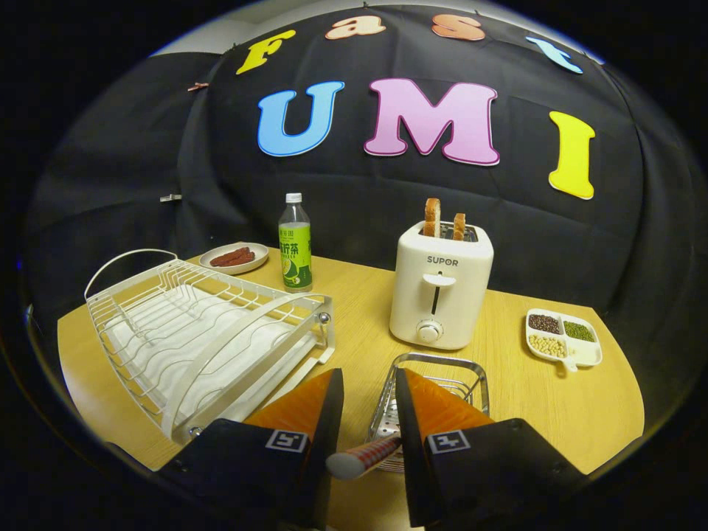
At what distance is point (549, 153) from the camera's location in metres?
0.395

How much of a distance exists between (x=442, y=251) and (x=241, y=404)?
27.9 centimetres

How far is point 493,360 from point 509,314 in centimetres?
15.7

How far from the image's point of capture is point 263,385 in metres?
0.209

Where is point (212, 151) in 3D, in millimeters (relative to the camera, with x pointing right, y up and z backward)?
(-570, 518, -730)

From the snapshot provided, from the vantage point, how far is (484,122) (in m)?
0.431

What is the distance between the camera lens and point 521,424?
2.07 inches

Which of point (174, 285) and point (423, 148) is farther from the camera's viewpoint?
point (423, 148)

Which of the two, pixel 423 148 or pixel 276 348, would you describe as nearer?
pixel 276 348

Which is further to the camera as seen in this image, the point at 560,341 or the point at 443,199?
the point at 443,199

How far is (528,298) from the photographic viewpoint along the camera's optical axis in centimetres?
43.0

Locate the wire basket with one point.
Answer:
(457, 388)

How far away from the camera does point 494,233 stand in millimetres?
533

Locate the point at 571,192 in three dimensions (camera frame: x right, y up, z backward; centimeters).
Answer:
(56.2, 23.3, -40.9)

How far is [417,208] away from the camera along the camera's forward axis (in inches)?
22.81

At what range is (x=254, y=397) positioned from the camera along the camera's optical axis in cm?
19.1

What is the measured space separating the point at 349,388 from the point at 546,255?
61.2cm

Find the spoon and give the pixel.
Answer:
(363, 457)

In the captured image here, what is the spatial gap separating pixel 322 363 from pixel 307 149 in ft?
2.065
